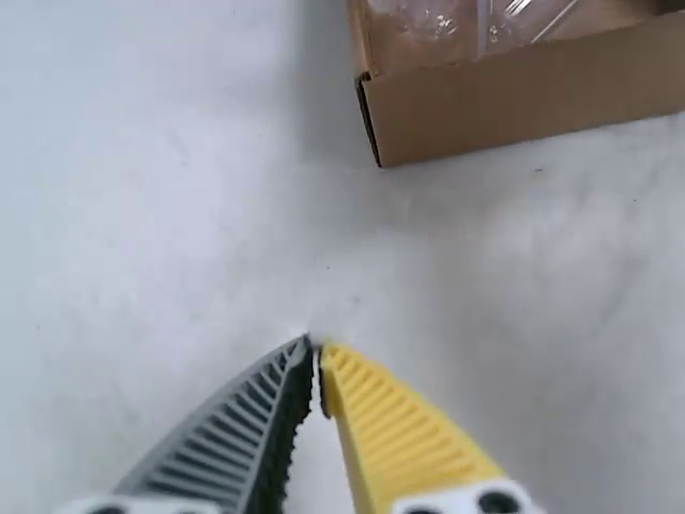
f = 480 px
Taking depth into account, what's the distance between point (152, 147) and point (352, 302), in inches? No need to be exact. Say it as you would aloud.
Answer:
Five inches
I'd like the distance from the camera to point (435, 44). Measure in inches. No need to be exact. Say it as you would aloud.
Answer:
Nine inches
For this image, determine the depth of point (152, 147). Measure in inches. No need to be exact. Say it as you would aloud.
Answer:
Ten inches
